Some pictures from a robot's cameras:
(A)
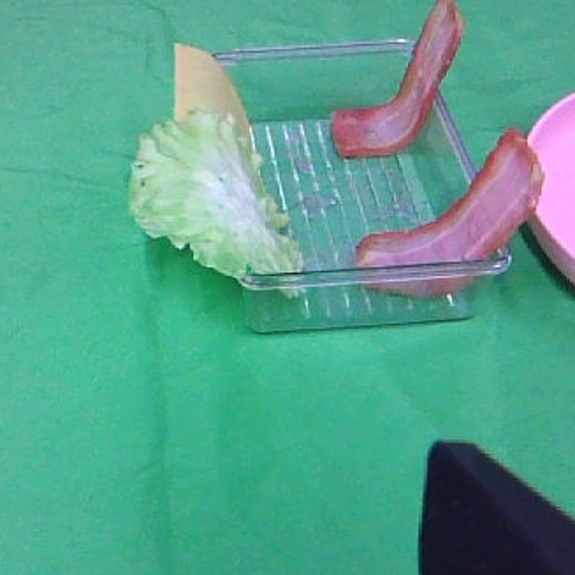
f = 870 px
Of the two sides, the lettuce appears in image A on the left.
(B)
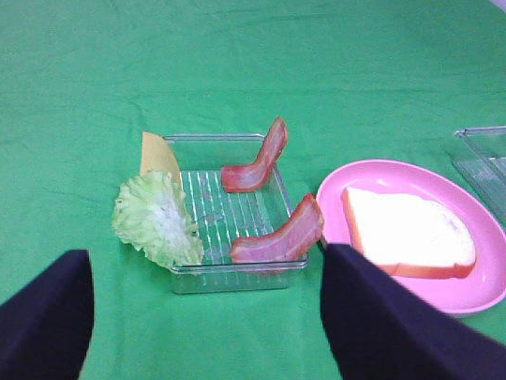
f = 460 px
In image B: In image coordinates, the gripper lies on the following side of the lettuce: right.
